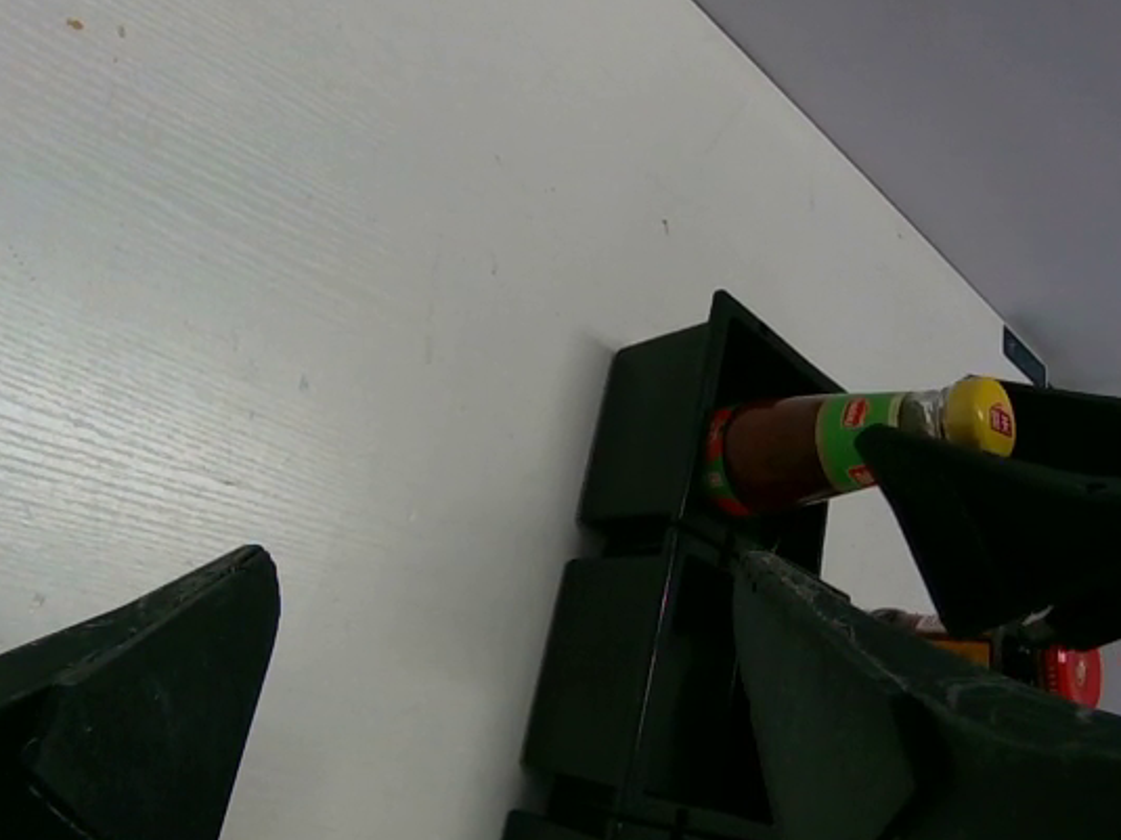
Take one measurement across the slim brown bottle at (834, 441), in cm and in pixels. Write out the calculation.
Actual size ~ 12.3 cm
Edge pixels: (704, 468), (1010, 407)
Size in pixels = sqrt((1010 - 704)**2 + (468 - 407)**2) = 312 px
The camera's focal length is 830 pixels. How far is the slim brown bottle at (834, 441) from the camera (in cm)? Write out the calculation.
Distance = focal length * actual size / size in pixels = 830 * 12.3 / 312 = 32.7 cm
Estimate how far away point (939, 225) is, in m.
0.703
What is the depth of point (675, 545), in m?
0.352
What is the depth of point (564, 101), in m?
0.451
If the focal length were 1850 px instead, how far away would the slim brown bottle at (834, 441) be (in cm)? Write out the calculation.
Distance = focal length * actual size / size in pixels = 1850 * 12.3 / 312 = 72.9 cm
